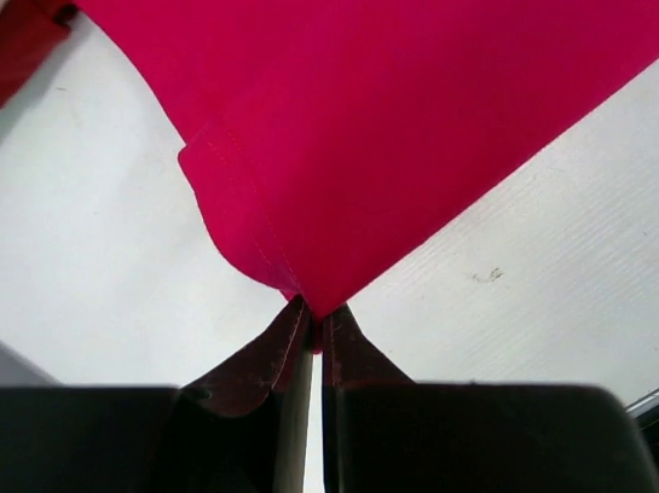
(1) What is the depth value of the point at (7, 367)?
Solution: It's about 14.3 inches away.
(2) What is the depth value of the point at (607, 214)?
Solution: It's about 10.1 inches away.
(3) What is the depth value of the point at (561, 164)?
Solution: It's about 9.8 inches away.
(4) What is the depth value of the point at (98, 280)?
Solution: It's about 12.5 inches away.
